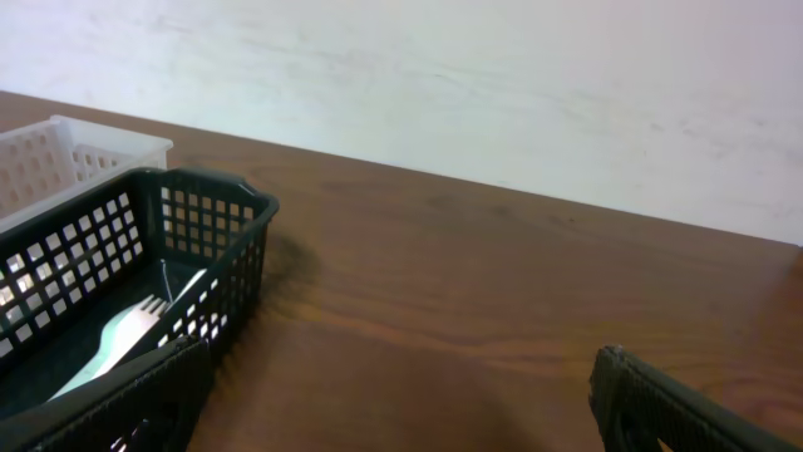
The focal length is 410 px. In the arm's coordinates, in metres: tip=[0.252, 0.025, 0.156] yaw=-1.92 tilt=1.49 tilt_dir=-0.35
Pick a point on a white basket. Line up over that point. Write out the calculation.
White basket: at (63, 155)
Where the gripper would land: below the picture
Error right in the picture ≈ -0.308 m
Error up in the picture ≈ 0.289 m
Picture right, in the arm's axes = (cos(yaw), sin(yaw)) = (cos(-1.92), sin(-1.92)) = (-0.342, -0.940)
Picture up, in the arm's axes = (-sin(yaw), cos(yaw)) = (0.940, -0.342)
Move = error right × picture right + error up × picture up = -0.308 × (-0.342, -0.940) + 0.289 × (0.940, -0.342) = (0.377, 0.191) m
Target = tip + move = (0.252, 0.025) + (0.377, 0.191) = (0.629, 0.216) m
Length of the move = √(0.377² + 0.191²) = 0.423 m
Already lined up (within 0.02 m)? 0.423 ≥ 0.02, so no
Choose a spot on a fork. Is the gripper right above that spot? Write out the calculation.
Fork: at (134, 319)
Where the gripper would land: below the picture
Error right in the picture ≈ -0.173 m
Error up in the picture ≈ 0.146 m
Picture right, in the arm's axes = (cos(yaw), sin(yaw)) = (cos(-1.92), sin(-1.92)) = (-0.342, -0.940)
Picture up, in the arm's axes = (-sin(yaw), cos(yaw)) = (0.940, -0.342)
Move = error right × picture right + error up × picture up = -0.173 × (-0.342, -0.940) + 0.146 × (0.940, -0.342) = (0.196, 0.113) m
Target = tip + move = (0.252, 0.025) + (0.196, 0.113) = (0.448, 0.138) m
Length of the move = √(0.196² + 0.113²) = 0.226 m
Lined up (within 0.02 m)? 0.226 ≥ 0.02, so no
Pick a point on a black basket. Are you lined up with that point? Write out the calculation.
Black basket: at (121, 245)
Where the gripper would land: below the picture
Error right in the picture ≈ -0.217 m
Error up in the picture ≈ 0.209 m
Picture right, in the arm's axes = (cos(yaw), sin(yaw)) = (cos(-1.92), sin(-1.92)) = (-0.342, -0.940)
Picture up, in the arm's axes = (-sin(yaw), cos(yaw)) = (0.940, -0.342)
Move = error right × picture right + error up × picture up = -0.217 × (-0.342, -0.940) + 0.209 × (0.940, -0.342) = (0.271, 0.133) m
Target = tip + move = (0.252, 0.025) + (0.271, 0.133) = (0.523, 0.158) m
Length of the move = √(0.271² + 0.133²) = 0.302 m
Lined up (within 0.02 m)? 0.302 ≥ 0.02, so no
